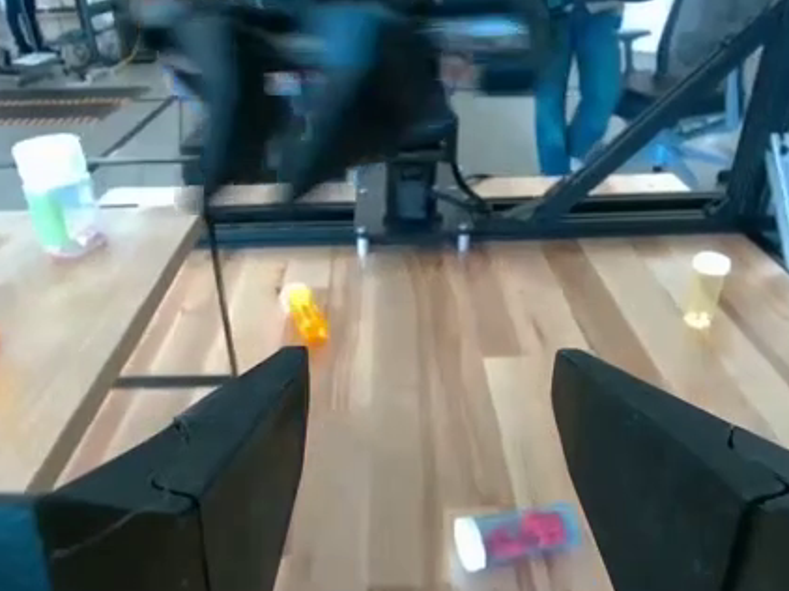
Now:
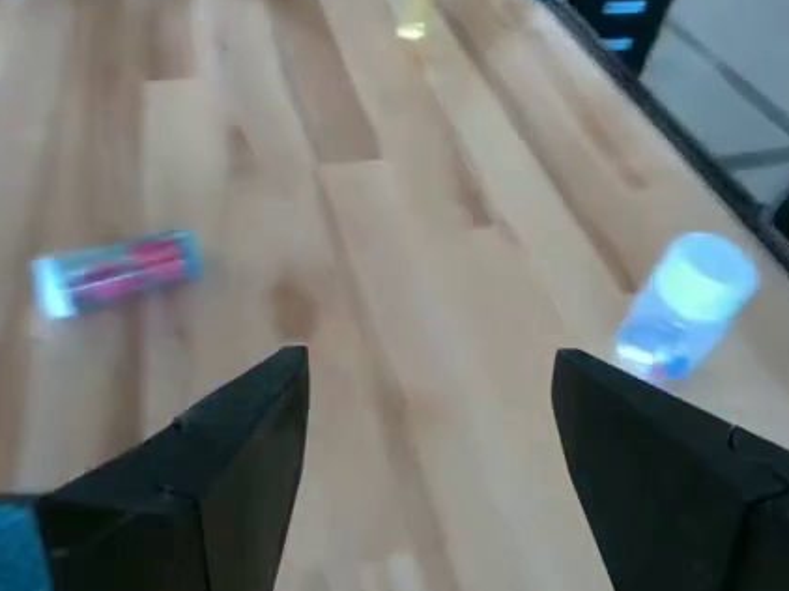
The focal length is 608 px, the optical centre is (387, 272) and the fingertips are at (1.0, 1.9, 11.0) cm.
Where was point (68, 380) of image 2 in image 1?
out of view
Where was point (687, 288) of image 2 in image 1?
out of view
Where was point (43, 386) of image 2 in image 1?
out of view
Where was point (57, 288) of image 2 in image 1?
[477, 548]
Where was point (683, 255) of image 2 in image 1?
out of view
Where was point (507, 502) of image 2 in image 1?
out of view
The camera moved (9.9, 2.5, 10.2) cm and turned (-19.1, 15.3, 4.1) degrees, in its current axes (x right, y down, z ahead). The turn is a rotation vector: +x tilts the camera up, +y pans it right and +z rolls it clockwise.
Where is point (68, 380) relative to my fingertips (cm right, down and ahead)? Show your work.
In image 1: out of view, so can't triangulate
Estimated depth ≈ 24.4 cm
Right of the camera = (x − centre x) × depth ÷ focal length = (68 − 387) × 24.4 ÷ 608 = -12.8 cm
Down from the camera = (y − centre y) × depth ÷ focal length = (380 − 272) × 24.4 ÷ 608 = 4.3 cm
From the fingertips = (right, down, depth) − fingertips = (-12.8, 4.3, 24.4) − (1.0, 1.9, 11.0) = (-13.8, 2.4, 13.4) cm
Would closing now pinch that exact spot? no
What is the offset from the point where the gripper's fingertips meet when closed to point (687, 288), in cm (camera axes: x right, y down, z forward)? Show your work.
In image 1: out of view, so can't triangulate
Estimated depth ≈ 22.9 cm
Right of the camera = (x − centre x) × depth ÷ focal length = (687 − 387) × 22.9 ÷ 608 = 11.3 cm
Down from the camera = (y − centre y) × depth ÷ focal length = (288 − 272) × 22.9 ÷ 608 = 0.6 cm
From the fingertips = (right, down, depth) − fingertips = (11.3, 0.6, 22.9) − (1.0, 1.9, 11.0) = (10.3, -1.3, 11.9) cm
Would closing now pinch that exact spot? no
